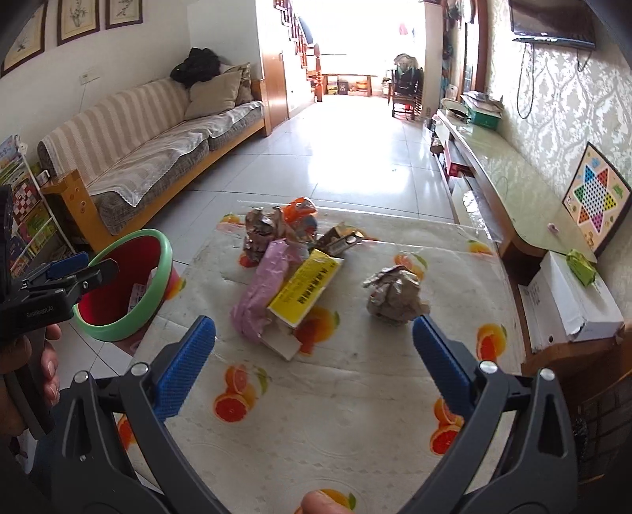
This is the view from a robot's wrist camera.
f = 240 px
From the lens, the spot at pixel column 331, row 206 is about 124 cm away.
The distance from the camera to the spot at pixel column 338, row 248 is 35 cm.
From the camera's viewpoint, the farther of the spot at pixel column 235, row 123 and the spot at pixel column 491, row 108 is the spot at pixel column 235, row 123.
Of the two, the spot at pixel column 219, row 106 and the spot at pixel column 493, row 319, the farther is the spot at pixel column 219, row 106.
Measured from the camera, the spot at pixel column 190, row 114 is 162 cm away.
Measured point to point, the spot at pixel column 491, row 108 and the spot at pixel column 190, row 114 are 228 cm apart.
